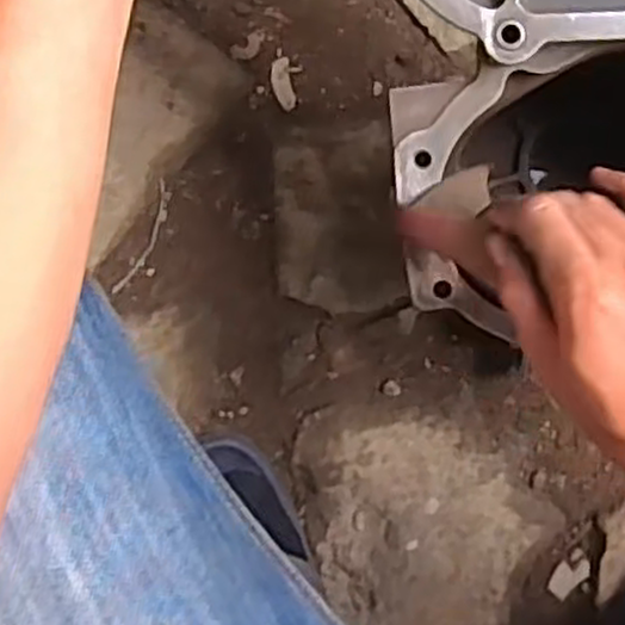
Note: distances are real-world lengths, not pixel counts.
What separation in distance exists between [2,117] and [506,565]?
1.662 feet

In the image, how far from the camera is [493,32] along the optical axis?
0.366m

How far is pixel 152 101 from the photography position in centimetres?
59.8

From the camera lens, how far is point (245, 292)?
2.114ft

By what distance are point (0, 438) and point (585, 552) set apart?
1.643ft

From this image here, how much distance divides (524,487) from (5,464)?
454mm

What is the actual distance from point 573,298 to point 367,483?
1.166 feet

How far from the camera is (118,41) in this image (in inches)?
12.49

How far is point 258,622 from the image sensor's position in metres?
0.360

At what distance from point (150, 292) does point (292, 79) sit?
6.85 inches

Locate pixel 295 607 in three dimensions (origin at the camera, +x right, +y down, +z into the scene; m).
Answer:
(-0.004, 0.112, 0.378)

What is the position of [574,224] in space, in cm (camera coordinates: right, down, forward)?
(10.2, -3.3, 33.9)

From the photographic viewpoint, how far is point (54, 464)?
32.2cm

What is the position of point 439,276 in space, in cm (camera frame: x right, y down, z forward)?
(5.9, -1.7, 41.4)

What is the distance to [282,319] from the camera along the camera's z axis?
0.646 meters

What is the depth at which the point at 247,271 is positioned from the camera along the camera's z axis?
64.1cm

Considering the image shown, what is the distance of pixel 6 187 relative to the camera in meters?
0.275

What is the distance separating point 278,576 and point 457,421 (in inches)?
11.87
